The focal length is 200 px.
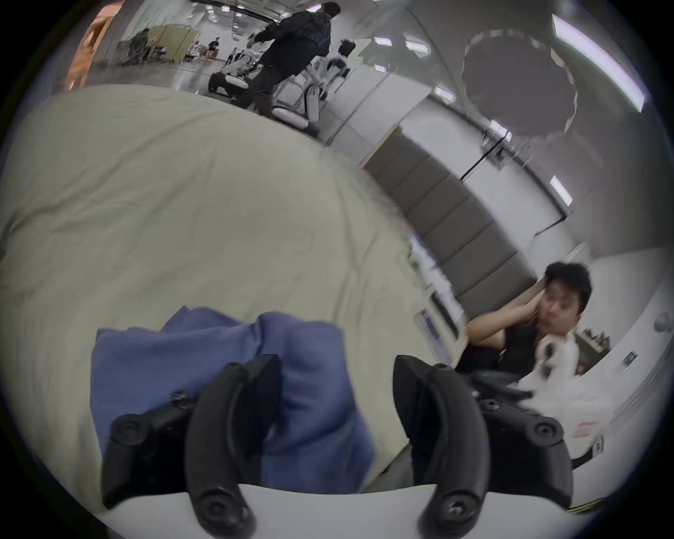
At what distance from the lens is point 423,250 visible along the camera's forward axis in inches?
27.91

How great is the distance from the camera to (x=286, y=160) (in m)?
0.476

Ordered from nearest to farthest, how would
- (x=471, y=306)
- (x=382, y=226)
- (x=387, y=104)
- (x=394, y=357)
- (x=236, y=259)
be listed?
(x=236, y=259) < (x=394, y=357) < (x=382, y=226) < (x=471, y=306) < (x=387, y=104)

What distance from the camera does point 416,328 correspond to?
0.387 m

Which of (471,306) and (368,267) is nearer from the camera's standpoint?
(368,267)

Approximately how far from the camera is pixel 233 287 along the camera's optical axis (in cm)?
18.4

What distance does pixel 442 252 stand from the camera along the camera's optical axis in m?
0.830

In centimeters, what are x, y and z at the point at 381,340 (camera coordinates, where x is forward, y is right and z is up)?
(28.9, 6.7, -10.7)

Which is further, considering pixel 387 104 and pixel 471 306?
pixel 387 104

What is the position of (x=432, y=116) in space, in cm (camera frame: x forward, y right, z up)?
(519.0, 338.9, 550.2)

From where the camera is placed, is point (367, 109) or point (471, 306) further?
point (367, 109)

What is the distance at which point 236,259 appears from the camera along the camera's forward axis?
0.675 ft

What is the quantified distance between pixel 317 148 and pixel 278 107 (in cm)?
184.8

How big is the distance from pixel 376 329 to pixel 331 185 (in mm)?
443

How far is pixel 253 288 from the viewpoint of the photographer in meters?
0.200

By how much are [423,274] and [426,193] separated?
52.7 centimetres

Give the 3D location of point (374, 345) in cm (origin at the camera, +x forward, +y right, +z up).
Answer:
(27.2, 5.3, -10.8)

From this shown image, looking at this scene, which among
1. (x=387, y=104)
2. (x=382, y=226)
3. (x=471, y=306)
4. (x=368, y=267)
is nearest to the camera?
(x=368, y=267)

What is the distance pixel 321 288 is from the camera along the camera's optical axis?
0.893 ft

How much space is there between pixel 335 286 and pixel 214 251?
0.563ft

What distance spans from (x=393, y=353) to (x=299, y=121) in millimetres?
2584

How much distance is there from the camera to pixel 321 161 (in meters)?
0.672

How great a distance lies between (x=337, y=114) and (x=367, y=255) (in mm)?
3766
